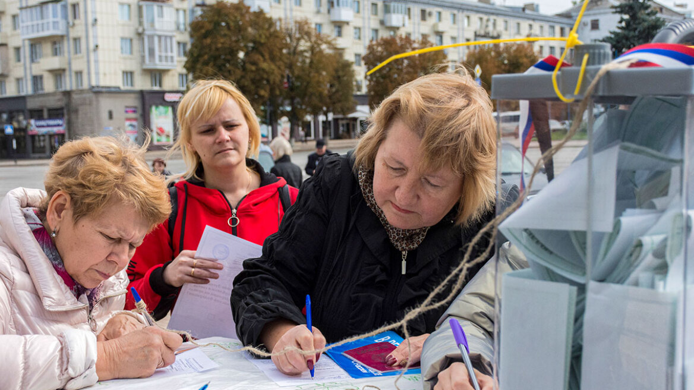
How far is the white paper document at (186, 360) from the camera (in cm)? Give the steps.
Edge pixels: (154, 374), (218, 366)
Physical size ~ 15.6 cm
Size in the image = sqrt((218 - 154)**2 + (374 - 366)**2) = 64 px
Focal length ~ 640 px
Depth = focal length * physical size / size in the image = 640 * 15.6 / 64 = 156.0 cm
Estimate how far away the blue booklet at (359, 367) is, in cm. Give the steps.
Edge pixels: (324, 352), (419, 372)
Physical size ~ 23.8 cm
Size in the image = sqrt((419 - 324)**2 + (372 - 352)**2) = 97 px
Depth = focal length * physical size / size in the image = 640 * 23.8 / 97 = 157.0 cm
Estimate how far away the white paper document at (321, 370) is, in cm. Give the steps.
Edge pixels: (244, 353), (350, 378)
Physical size ~ 24.9 cm
Size in the image = sqrt((350 - 244)**2 + (378 - 353)**2) = 109 px
Depth = focal length * physical size / size in the image = 640 * 24.9 / 109 = 146.2 cm
